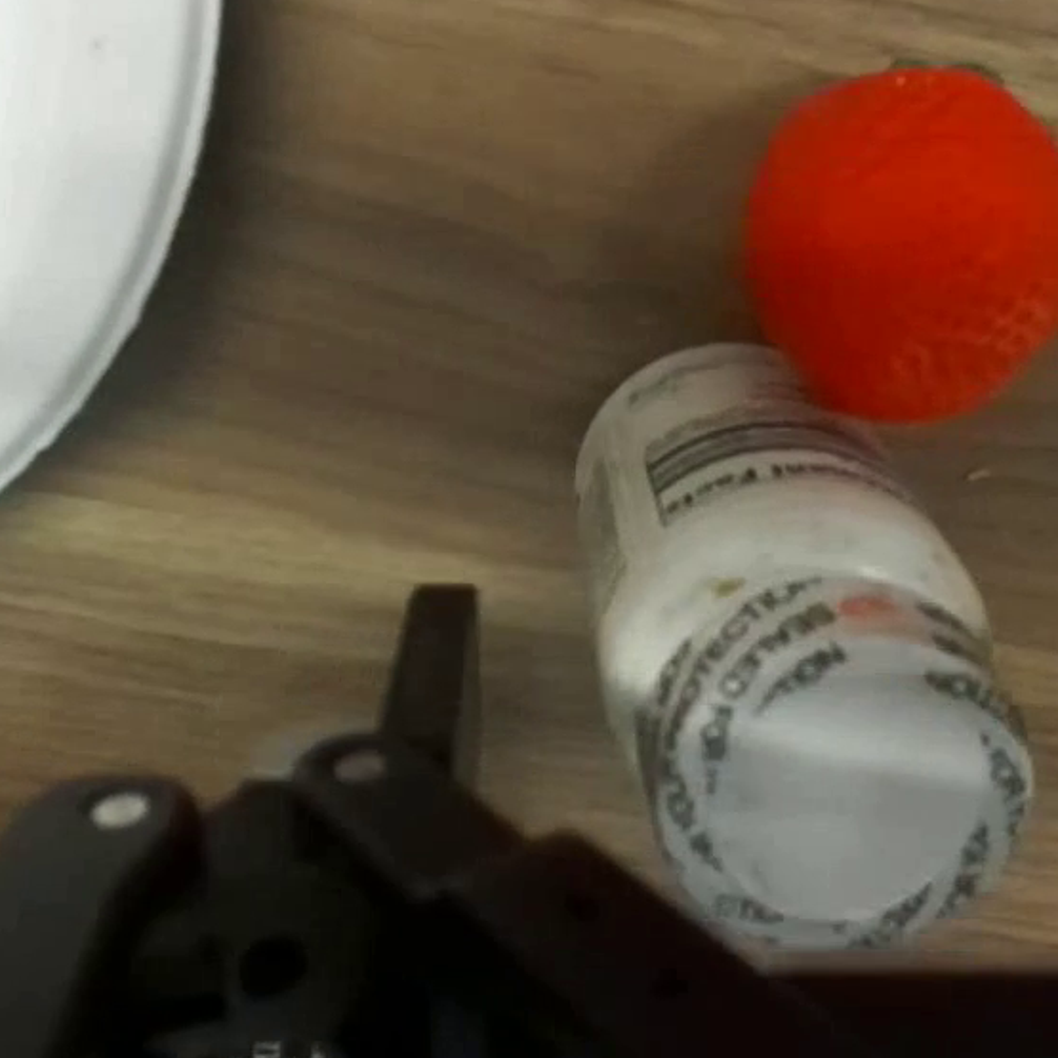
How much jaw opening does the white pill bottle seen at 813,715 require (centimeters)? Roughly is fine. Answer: About 4 cm
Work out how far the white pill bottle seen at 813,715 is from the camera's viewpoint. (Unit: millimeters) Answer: About 138 mm
